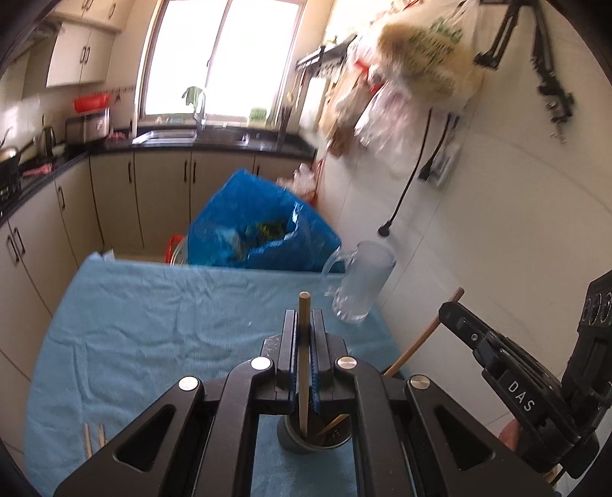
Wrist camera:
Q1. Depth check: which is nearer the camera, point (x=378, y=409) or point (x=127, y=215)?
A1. Point (x=378, y=409).

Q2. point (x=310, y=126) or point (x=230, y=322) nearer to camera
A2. Point (x=230, y=322).

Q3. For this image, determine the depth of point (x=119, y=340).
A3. 28.6 cm.

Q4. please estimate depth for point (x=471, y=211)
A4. 38.3 cm.

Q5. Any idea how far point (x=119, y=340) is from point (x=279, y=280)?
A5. 35.6 cm.

